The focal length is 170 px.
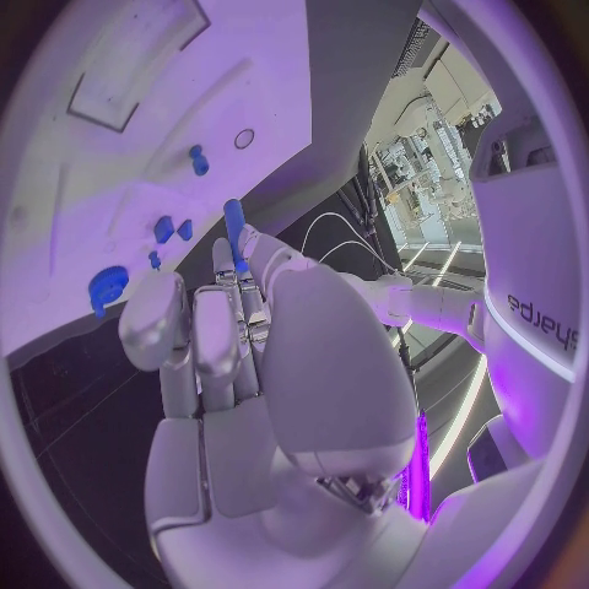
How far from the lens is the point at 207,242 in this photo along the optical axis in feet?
1.014

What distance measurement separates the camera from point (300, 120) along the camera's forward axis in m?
0.161

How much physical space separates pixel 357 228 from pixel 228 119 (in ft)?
2.172

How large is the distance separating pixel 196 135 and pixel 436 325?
1.726 ft

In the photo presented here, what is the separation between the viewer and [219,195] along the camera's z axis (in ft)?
0.653

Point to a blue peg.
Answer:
(234,223)

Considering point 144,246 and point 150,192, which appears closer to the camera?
point 150,192

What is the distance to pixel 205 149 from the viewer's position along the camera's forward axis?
118 mm

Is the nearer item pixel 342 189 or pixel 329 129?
pixel 329 129

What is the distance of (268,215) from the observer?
40.9cm

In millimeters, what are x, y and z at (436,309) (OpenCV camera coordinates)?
(364, 31, 309)

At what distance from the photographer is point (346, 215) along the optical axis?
646 millimetres

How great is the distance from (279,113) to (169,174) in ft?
0.391

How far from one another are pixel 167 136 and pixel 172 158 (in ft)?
0.068

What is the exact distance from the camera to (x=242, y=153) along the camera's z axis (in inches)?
6.16

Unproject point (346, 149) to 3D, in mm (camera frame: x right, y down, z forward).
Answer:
(130, -258, 301)

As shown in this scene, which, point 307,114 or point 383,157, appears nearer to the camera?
point 307,114

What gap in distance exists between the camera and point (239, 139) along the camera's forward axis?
0.135m
